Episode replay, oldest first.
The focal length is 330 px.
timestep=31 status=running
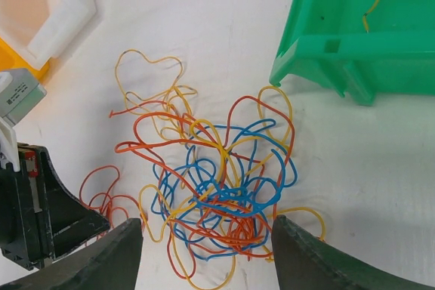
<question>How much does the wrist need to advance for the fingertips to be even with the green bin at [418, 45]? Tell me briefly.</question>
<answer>Around 4.1 cm forward.</answer>
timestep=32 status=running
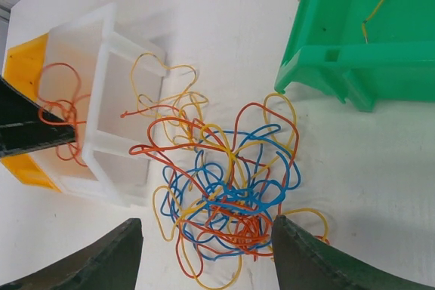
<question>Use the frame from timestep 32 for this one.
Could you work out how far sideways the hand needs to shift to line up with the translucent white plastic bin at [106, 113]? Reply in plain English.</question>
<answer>9.6 cm left to line up with the translucent white plastic bin at [106, 113].</answer>
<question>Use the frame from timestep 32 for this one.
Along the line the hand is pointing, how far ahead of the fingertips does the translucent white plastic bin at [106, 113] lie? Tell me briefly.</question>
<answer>About 16.5 cm.</answer>
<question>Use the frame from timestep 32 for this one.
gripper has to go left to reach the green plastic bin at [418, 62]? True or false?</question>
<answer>False.</answer>
